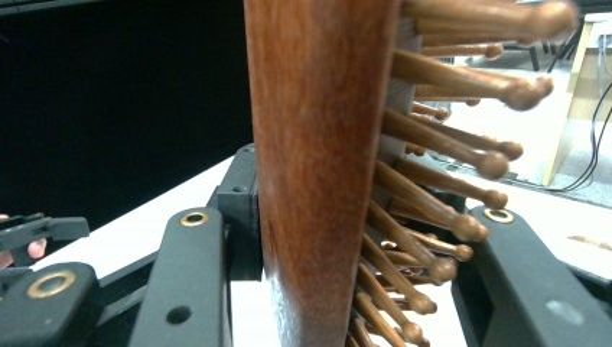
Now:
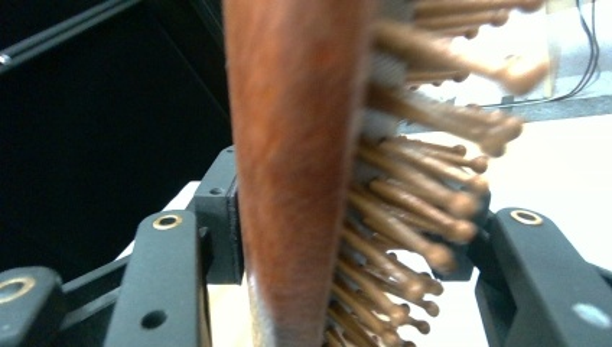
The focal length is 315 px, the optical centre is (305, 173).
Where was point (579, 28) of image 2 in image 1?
[588, 138]
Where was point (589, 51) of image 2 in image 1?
[590, 160]
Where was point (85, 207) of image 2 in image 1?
[133, 132]
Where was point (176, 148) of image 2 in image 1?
[221, 111]
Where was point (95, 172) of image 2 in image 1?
[152, 106]
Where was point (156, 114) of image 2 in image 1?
[216, 77]
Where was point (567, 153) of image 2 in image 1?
[532, 210]
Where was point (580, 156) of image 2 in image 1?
[539, 214]
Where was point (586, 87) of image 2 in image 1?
[578, 189]
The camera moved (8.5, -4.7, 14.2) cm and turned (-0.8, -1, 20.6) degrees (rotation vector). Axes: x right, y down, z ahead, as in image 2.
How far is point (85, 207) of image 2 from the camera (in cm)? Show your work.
In image 1: (133, 132)
Lens distortion: small
Corrected for the turn = (133, 132) rotated by (0.8, 1, -20.6) degrees = (136, 190)
Shift in x = 136 − 85 = 51 px
Pixels from centre = 136 − 305 = -169 px
Depth = (focal length × move right − pixels from centre × move ahead) ÷ shift = (315 × 8.5 − (-169) × 14.2) ÷ 51 = (2677.5 − (-2399.8)) ÷ 51 = 5077.3 ÷ 51 = 99.6 cm
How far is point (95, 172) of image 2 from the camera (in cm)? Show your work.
In image 1: (152, 106)
Lens distortion: small
Corrected for the turn = (152, 106) rotated by (0.8, 1, -20.6) degrees = (144, 159)
Shift in x = 144 − 95 = 49 px
Pixels from centre = 144 − 305 = -161 px
Depth = (focal length × move right − pixels from centre × move ahead) ÷ shift = (315 × 8.5 − (-161) × 14.2) ÷ 49 = (2677.5 − (-2286.2)) ÷ 49 = 4963.7 ÷ 49 = 101.3 cm
